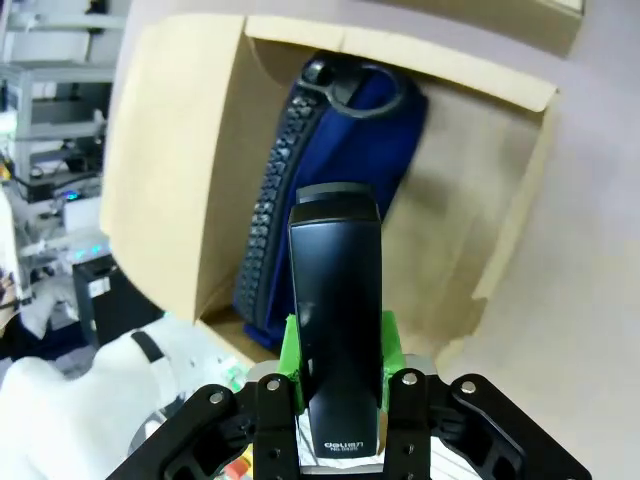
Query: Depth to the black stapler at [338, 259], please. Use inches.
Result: About 4.2 inches
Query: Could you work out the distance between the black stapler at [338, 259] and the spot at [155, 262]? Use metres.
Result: About 0.242 metres
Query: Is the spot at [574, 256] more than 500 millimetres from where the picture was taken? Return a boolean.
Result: False
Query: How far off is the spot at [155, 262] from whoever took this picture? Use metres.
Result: About 0.297 metres
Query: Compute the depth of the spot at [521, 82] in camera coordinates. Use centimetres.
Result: About 12.9 centimetres
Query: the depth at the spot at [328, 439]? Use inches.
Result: About 5.0 inches
